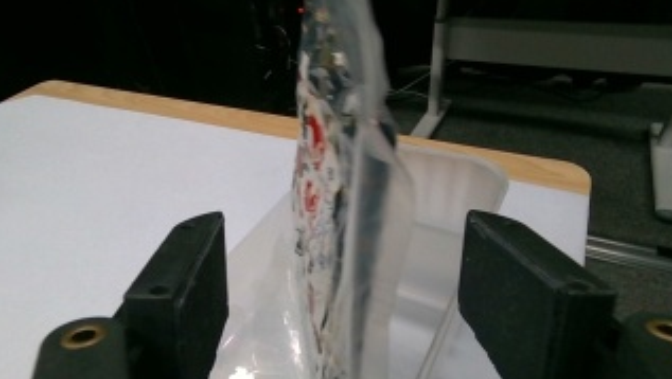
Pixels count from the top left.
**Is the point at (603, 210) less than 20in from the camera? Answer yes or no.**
no

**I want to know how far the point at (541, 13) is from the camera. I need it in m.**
Approximately 1.755m.

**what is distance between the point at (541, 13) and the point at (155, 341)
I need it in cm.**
About 197.1cm.

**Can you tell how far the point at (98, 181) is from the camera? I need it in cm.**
The point at (98, 181) sits about 45.2cm away.

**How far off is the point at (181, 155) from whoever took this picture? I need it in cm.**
It's 48.3cm away.

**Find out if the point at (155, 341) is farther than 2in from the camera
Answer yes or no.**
yes

